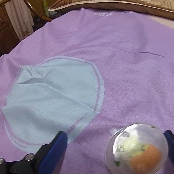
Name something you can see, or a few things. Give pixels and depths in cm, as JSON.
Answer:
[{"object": "sauce cup", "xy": [136, 152], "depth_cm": 7.2}]

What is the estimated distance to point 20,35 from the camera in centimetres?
134.4

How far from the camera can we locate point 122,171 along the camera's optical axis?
7.3 centimetres

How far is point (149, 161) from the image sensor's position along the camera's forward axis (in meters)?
0.065

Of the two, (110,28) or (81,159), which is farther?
(110,28)

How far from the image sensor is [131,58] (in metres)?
0.172

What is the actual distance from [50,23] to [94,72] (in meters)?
0.249

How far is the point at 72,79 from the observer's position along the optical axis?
161 mm

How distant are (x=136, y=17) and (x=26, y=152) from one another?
15.10 inches

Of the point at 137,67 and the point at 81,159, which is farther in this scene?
the point at 137,67

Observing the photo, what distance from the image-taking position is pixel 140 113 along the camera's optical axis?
117mm

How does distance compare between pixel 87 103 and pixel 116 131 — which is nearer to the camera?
pixel 116 131

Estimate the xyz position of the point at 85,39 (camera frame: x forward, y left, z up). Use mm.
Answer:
(228, 7, 94)

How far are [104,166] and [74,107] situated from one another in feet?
0.228

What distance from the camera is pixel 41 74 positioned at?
0.579 feet

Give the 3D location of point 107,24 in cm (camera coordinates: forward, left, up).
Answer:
(26.6, -4.2, 15.3)

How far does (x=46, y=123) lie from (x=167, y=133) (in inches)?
4.89

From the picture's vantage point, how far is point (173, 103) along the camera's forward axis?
0.115 meters
